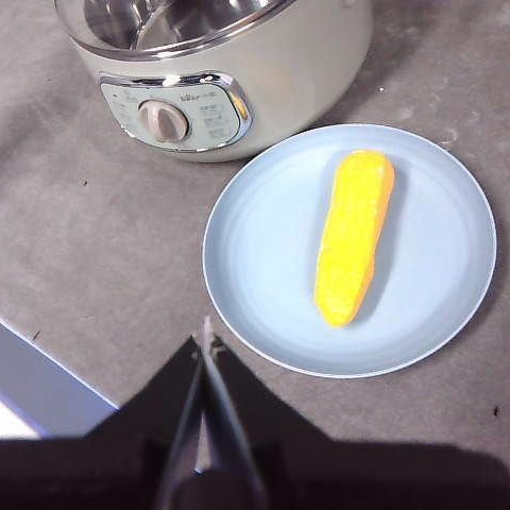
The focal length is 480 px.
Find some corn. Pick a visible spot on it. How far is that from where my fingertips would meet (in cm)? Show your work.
Where the fingertips would meet: at (208, 368), depth: about 12.3 cm
Corn: at (364, 175), depth: about 33.6 cm
Forward = object depth - fingertip depth = 33.6 - 12.3 = 21.3 cm
Right of the fingertips: about 11.1 cm
Down from the fingertips: about -8.4 cm
Distance = sqrt(forward^2 + right^2 + down^2) = sqrt(21.3^2 + 11.1^2 + (-8.4)^2) = 25.4 cm
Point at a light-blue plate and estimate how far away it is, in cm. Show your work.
Location: (436, 255)
Edges: (203, 251), (495, 251)
Size in the image = 495 - 203 = 292 px
True size: about 19.8 cm
Distance = focal length * true size / size in the image = 480 * 19.8 / 292 = 32.5 cm
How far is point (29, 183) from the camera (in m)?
0.506
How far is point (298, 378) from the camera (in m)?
0.330
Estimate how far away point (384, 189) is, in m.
0.334
